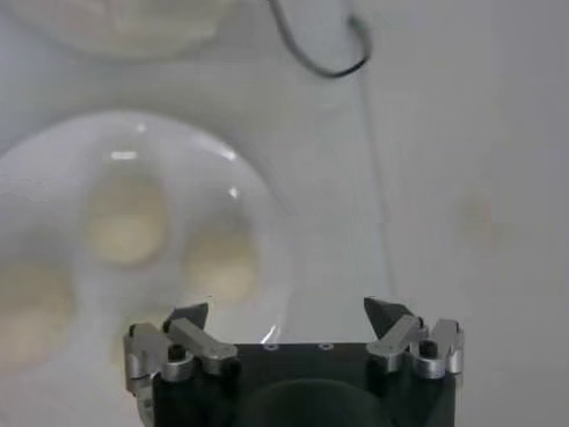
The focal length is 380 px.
Operator: Please estimate how far the point at x=117, y=194 lies from the point at x=240, y=299. (in meters) Just the number.
Robot: 0.169
Operator: Say the depth of the point at x=345, y=201. (in meters) Just the number.
Robot: 0.525
Operator: Roughly how far is the point at x=227, y=106 from the point at x=379, y=202 in the actual scene? (in meters) Just the number.
Robot: 0.255
Operator: How far is the point at x=60, y=182 from me, looking through this camera? (in meters) Just the number.
Robot: 0.337
Operator: Estimate the camera's range to the point at x=227, y=106. (in meters) Just the number.
Robot: 0.451
Operator: What's the as-the-crow-flies distance from the point at x=345, y=201 to the point at x=55, y=195? (in meters) Just the number.
Robot: 0.346
Operator: Quick one: depth of the point at x=379, y=202? (in meters) Just the number.
Robot: 0.556
